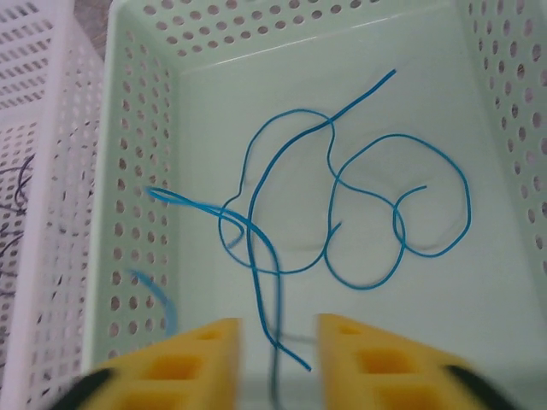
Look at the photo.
If you want to line up with the pale green basket @ (137, 102), is it a left or a right move? Left.
Forward gap along the gripper's axis between gripper tips and the pale green basket @ (137, 102)? Roughly is fine. 0.18 meters.
